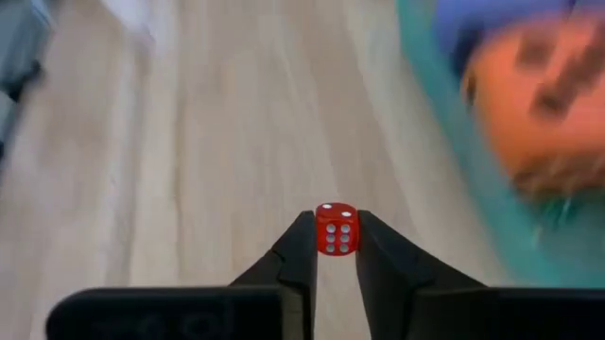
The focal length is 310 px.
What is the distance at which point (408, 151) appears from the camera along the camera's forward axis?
23.1cm

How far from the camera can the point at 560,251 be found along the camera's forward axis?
17.8 centimetres

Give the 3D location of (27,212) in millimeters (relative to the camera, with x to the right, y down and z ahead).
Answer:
(-273, 40, 301)

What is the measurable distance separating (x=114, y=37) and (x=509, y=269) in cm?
47.1

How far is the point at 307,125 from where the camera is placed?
0.866 feet

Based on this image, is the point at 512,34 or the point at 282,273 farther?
the point at 512,34

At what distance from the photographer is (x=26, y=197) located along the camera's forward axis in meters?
0.310

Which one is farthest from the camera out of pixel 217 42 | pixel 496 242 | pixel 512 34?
pixel 217 42

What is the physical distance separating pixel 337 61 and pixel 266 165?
119 mm

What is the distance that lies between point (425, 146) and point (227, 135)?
16.9 cm

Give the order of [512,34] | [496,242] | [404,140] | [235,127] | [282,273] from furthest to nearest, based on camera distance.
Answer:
[235,127], [404,140], [496,242], [512,34], [282,273]

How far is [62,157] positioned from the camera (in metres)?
0.322

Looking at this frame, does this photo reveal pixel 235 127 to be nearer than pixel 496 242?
No

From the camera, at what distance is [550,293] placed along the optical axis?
3.5cm

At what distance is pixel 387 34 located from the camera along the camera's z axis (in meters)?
0.282

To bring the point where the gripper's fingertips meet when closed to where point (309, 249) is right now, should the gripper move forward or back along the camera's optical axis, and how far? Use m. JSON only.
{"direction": "back", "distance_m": 0.034}

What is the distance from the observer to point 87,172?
304 mm

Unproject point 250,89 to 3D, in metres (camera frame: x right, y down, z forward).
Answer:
(-0.052, -0.080, 0.297)

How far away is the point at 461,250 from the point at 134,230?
0.247 meters

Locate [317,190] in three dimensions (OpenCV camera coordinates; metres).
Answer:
(0.010, 0.014, 0.233)

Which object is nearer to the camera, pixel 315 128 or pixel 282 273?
pixel 282 273

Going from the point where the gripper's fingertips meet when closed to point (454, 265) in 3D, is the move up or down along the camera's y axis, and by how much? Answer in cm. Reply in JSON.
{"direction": "down", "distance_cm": 3.9}

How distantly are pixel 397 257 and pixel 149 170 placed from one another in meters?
0.270

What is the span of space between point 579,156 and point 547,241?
0.062 metres

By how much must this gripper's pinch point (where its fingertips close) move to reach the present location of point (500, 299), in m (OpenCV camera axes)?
(0.012, -0.004, -0.074)

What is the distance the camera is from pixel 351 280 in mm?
194

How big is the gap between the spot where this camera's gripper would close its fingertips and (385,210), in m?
0.115
